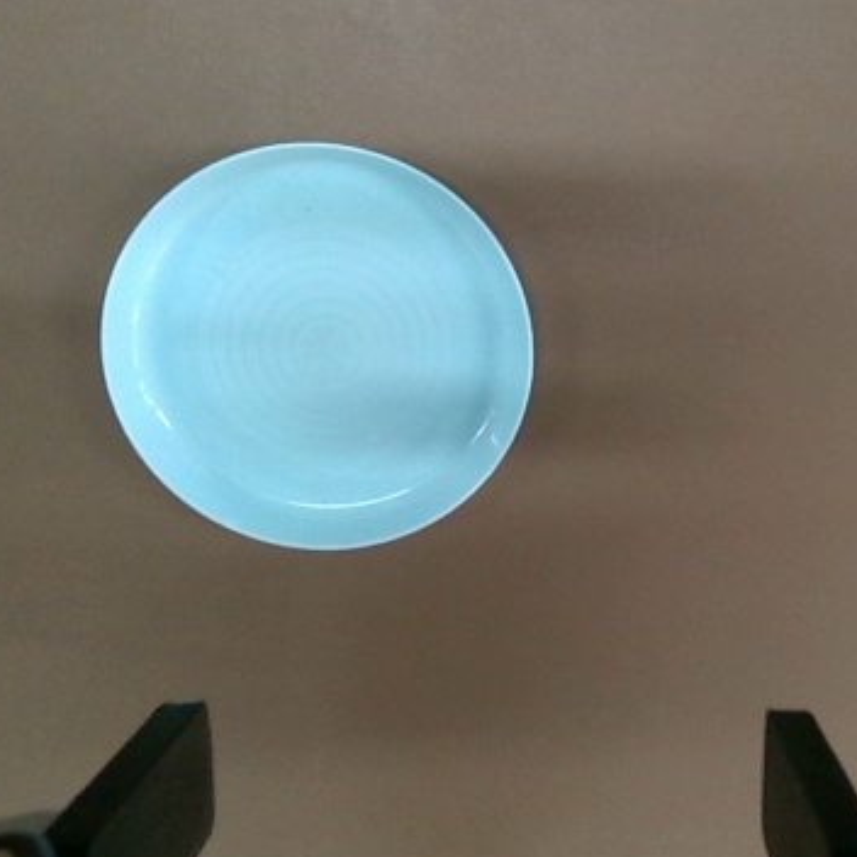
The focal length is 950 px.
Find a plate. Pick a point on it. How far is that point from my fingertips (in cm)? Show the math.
Where the fingertips would meet: at (496, 734), depth ~ 16.4 cm
Plate: at (317, 320), depth ~ 42.3 cm
Forward = object depth - fingertip depth = 42.3 - 16.4 = 25.9 cm
Right of the fingertips ~ -9.7 cm
Down from the fingertips ~ -9.1 cm
Straight-line distance = sqrt(forward**2 + right**2 + down**2) = sqrt(25.9**2 + (-9.7)**2 + (-9.1)**2) = 29.1 cm
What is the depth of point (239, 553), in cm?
45.6
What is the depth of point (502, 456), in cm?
45.6
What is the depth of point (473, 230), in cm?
41.3
